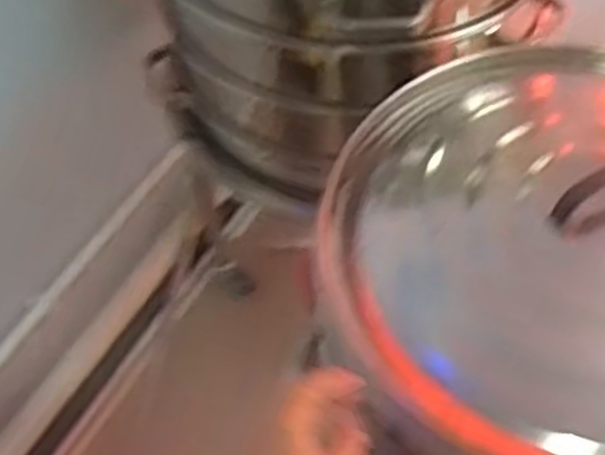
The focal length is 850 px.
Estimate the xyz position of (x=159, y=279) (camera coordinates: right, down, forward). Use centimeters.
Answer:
(-23.3, 8.6, 146.0)

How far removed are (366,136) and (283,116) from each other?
38.7 cm

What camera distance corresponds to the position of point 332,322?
68.6 cm

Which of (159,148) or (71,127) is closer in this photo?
(71,127)

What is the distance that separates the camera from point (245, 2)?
99.5 cm

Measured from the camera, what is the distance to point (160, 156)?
1322 mm

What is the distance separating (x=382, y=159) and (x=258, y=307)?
2.649 feet

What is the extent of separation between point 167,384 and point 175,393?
0.069ft

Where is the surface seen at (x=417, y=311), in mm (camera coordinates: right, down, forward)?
(107, 78, 780)

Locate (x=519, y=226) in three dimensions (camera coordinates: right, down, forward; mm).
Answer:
(192, -1, 734)

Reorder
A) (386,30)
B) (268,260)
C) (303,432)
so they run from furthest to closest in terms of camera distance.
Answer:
(268,260) → (386,30) → (303,432)

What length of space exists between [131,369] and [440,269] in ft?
2.732

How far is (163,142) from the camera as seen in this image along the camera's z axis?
131.1 cm

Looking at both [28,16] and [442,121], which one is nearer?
[442,121]

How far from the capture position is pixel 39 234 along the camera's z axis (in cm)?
116.6

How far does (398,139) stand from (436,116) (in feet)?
0.147

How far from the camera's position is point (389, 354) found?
0.627 meters

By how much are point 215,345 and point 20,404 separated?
34.9 cm

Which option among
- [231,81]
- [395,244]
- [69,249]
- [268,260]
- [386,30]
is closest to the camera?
[395,244]

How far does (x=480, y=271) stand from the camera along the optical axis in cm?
76.1

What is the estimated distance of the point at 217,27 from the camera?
1044 mm

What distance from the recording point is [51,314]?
126.5 centimetres

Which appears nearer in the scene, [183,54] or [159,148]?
[183,54]
